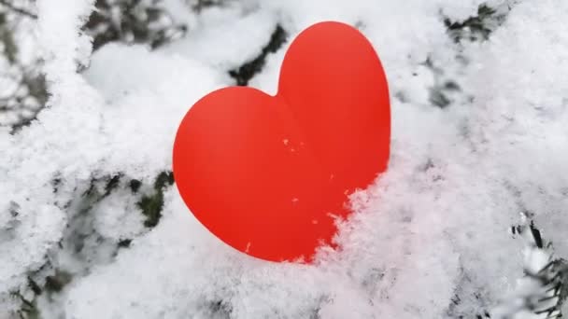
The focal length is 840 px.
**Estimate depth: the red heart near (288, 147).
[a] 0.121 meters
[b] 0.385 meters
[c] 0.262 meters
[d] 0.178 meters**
c

